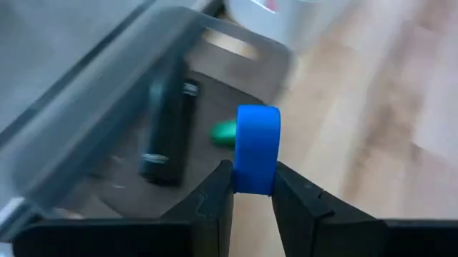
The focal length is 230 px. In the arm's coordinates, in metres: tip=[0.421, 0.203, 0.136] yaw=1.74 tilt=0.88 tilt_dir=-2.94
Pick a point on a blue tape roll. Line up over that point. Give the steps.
Blue tape roll: pixel (255, 148)
Spot straight below the gripper: (252, 171)
Error right in the image ≈ 0.000 m
Error up in the image ≈ 0.001 m
Image right, in the arm's axes = (cos(yaw), sin(yaw)) = (cos(1.74), sin(1.74)) = (-0.168, 0.986)
Image up, in the arm's axes = (-sin(yaw), cos(yaw)) = (-0.986, -0.168)
Move = error right × image right + error up × image up = 0.000 × (-0.168, 0.986) + 0.001 × (-0.986, -0.168) = (-0.001, 0.000) m
New position = tip + move = (0.421, 0.203) + (-0.001, 0.000) = (0.420, 0.203) m
Distance to move = √((-0.001)² + 0.000²) = 0.001 m
Lined up before moving (within 0.02 m)? 0.001 < 0.02, so yes
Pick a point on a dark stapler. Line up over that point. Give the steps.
Dark stapler: pixel (168, 135)
Spot straight below the gripper: (252, 171)
Error right in the image ≈ -0.074 m
Error up in the image ≈ 0.070 m
Image right, in the arm's axes = (cos(yaw), sin(yaw)) = (cos(1.74), sin(1.74)) = (-0.168, 0.986)
Image up, in the arm's axes = (-sin(yaw), cos(yaw)) = (-0.986, -0.168)
Move = error right × image right + error up × image up = -0.074 × (-0.168, 0.986) + 0.070 × (-0.986, -0.168) = (-0.057, -0.085) m
New position = tip + move = (0.421, 0.203) + (-0.057, -0.085) = (0.364, 0.118) m
Distance to move = √((-0.057)² + (-0.085)²) = 0.102 m
Lined up before moving (within 0.02 m)? 0.102 ≥ 0.02, so no
